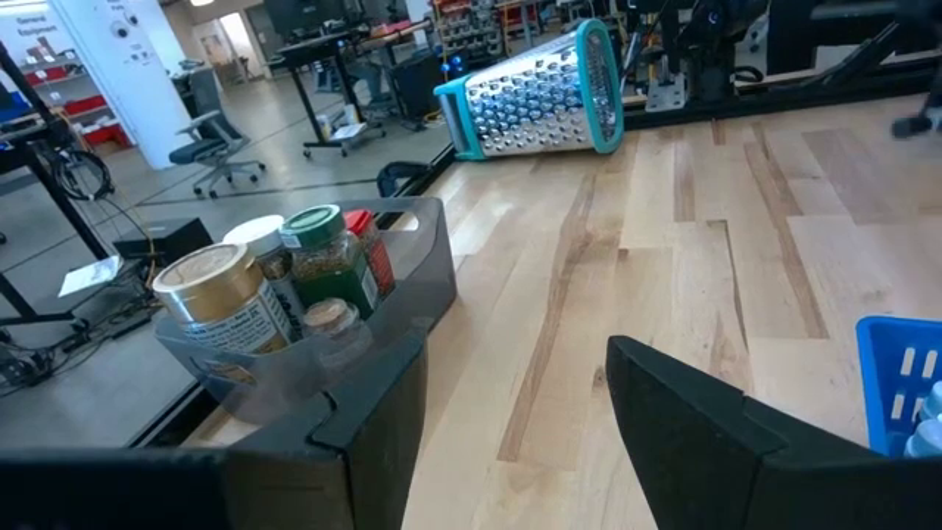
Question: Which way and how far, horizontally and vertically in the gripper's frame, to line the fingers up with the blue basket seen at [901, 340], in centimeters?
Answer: 17.5 centimeters to the right; 4.4 centimeters down

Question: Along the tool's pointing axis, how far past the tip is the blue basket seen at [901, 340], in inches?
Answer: Roughly 3.4 inches

